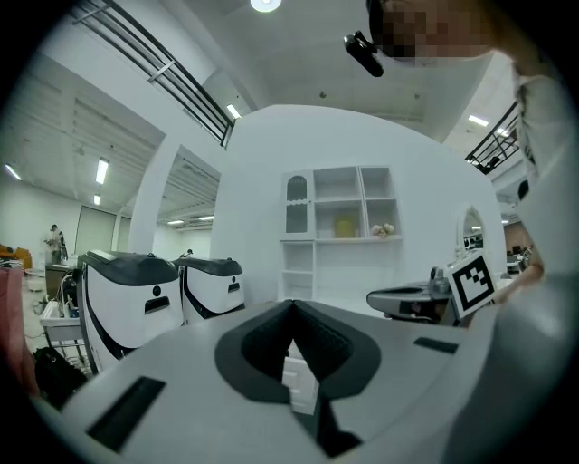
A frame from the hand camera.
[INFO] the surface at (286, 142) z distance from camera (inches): 63
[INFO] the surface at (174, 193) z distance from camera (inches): 104
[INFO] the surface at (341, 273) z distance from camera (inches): 46
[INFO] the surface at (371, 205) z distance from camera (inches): 41
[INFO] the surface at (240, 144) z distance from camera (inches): 74
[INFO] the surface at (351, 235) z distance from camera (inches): 44
